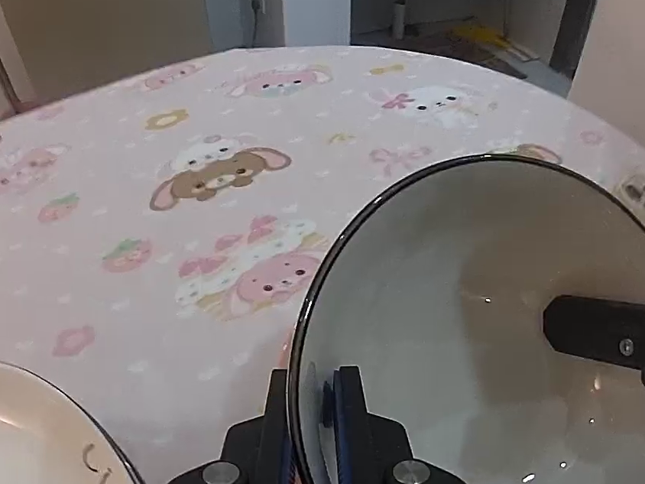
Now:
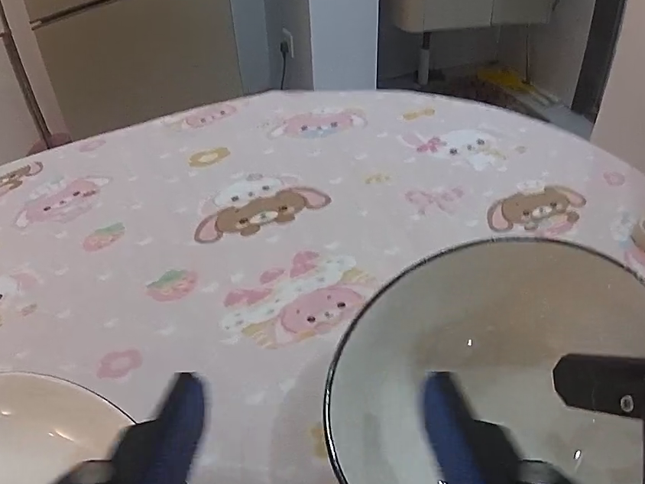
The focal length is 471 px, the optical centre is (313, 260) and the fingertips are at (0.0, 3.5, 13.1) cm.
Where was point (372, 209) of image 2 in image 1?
[334, 170]
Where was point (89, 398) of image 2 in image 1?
[30, 382]
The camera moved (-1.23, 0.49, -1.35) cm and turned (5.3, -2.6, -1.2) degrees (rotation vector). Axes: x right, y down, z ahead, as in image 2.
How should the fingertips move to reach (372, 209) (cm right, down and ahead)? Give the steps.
Match in image 1: (334, 170)
Lens distortion: small
Corrected for the turn = (334, 170) rotated by (-5.3, 2.6, 1.2) degrees = (356, 215)
Disparity in x = 356 − 372 = -16 px
Pixels from centre = 356 − 313 = 43 px
Depth = (focal length × move right − pixels from centre × move ahead) ÷ disparity = (471 × (-1.23) − 43 × (-1.35)) ÷ (-16) = (-579.33 − (-58.05)) ÷ (-16) = -521.28 ÷ (-16) = 32.6 cm
Right of the camera = (x − centre x) × depth ÷ focal length = (372 − 313) × 32.6 ÷ 471 = 4.1 cm
Down from the camera = (y − centre y) × depth ÷ focal length = (209 − 260) × 32.6 ÷ 471 = -3.5 cm
Offset = (right, down, depth) − fingertips = (4.1, -3.5, 32.6) − (0.0, 3.5, 13.1) = (4.1, -7.0, 19.5) cm
Between the fingers? no
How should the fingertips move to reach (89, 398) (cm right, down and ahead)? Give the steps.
Match in image 1: (30, 382)
Lens distortion: too large to triangulate
Depth ≈ 17.7 cm
Right of the camera ≈ -9.5 cm
Down from the camera ≈ 5.9 cm
Offset = (right, down, depth) − fingertips = (-9.5, 5.9, 17.7) − (0.0, 3.5, 13.1) = (-9.5, 2.4, 4.6) cm
Between the fingers? no
